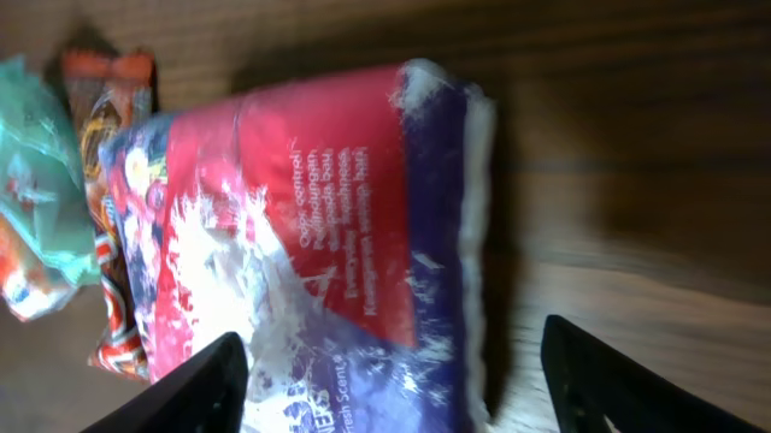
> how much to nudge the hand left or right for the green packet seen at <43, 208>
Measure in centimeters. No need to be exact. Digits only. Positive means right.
-17
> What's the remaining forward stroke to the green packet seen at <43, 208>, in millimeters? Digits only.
104
